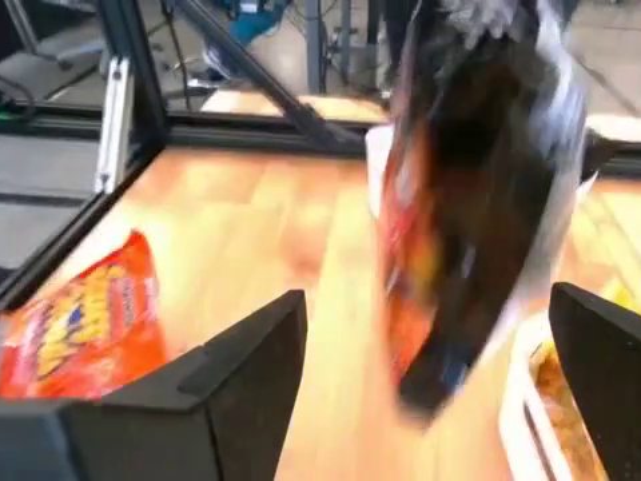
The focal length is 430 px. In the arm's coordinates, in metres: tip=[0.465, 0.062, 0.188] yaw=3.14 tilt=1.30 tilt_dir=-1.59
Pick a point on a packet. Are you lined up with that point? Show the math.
Packet: at (80, 345)
Spot straight below the gripper: (420, 312)
Offset right in the picture ≈ -0.180 m
Offset up in the picture ≈ 0.091 m (as if seen from straight overhead; perspective puts the point's pixel below the landing spot)
Picture right, in the arm's axes = (cos(yaw), sin(yaw)) = (cos(3.14), sin(3.14)) = (-1.000, 0.002)
Picture up, in the arm's axes = (-sin(yaw), cos(yaw)) = (-0.002, -1.000)
Move = offset right × picture right + offset up × picture up = -0.180 × (-1.000, 0.002) + 0.091 × (-0.002, -1.000) = (0.180, -0.091) m
New position = tip + move = (0.465, 0.062) + (0.180, -0.091) = (0.645, -0.029) m
Length of the move = √(0.180² + (-0.091)²) = 0.202 m
Lined up (within 0.02 m)? 0.202 ≥ 0.02, so no
